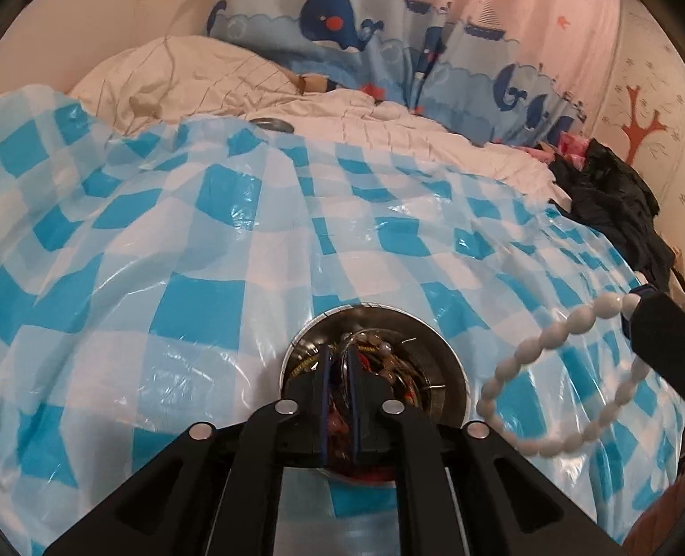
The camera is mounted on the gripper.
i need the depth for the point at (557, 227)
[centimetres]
55.4cm.
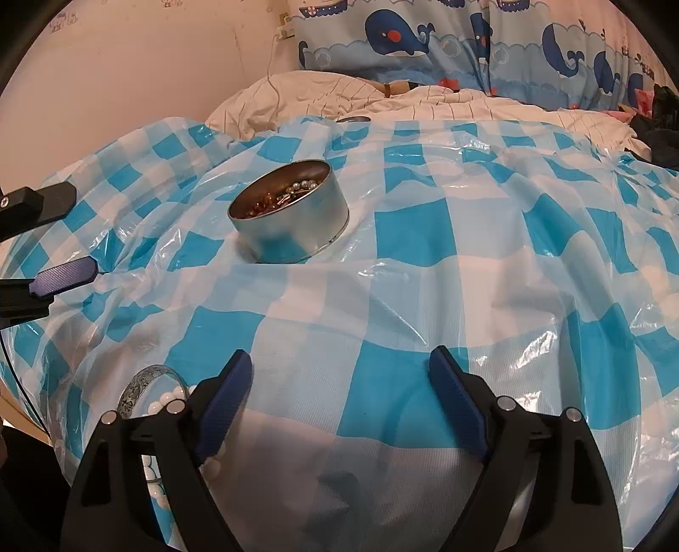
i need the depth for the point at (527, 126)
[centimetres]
34.2cm.
